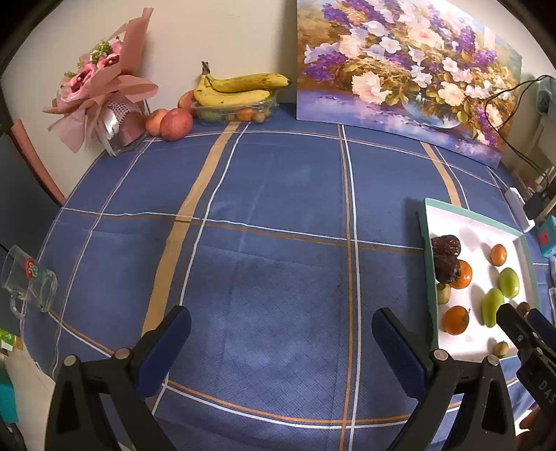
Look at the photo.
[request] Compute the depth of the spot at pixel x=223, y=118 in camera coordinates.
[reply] ~0.430 m.
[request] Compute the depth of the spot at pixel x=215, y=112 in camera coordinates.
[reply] ~0.406 m.
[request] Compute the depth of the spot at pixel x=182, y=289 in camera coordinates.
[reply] ~0.225 m.
